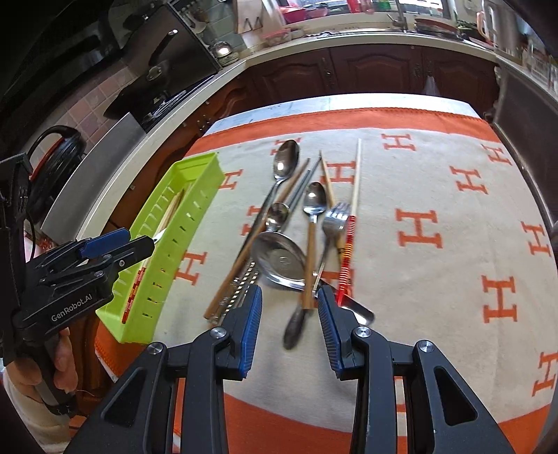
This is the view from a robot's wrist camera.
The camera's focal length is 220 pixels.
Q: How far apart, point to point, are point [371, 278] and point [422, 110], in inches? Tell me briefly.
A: As the crow flies, point [371, 278] to point [422, 110] is 13.2 in.
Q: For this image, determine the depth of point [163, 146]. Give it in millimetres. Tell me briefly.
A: The depth of point [163, 146] is 437 mm.
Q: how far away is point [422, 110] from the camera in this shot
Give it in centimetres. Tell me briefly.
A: Seen from the camera, point [422, 110] lies at a depth of 28.0 cm.
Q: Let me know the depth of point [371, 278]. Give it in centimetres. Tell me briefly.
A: Point [371, 278] appears at a camera distance of 17.6 cm.
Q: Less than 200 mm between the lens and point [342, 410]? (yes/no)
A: Yes
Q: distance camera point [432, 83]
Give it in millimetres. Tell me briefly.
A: The camera is separated from point [432, 83] by 523 mm.
